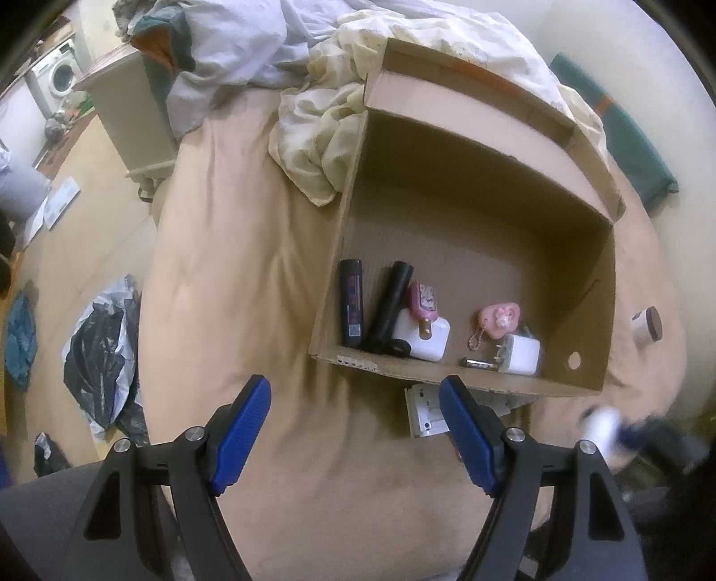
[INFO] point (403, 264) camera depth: 24.8 cm
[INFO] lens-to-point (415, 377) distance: 16.1 cm
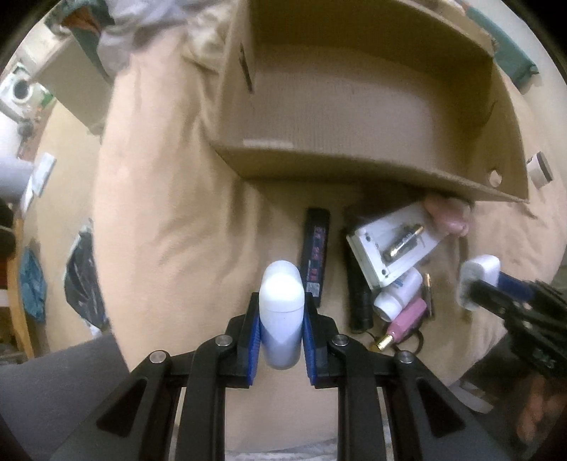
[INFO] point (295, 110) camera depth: 17.8 cm
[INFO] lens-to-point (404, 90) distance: 17.6 cm
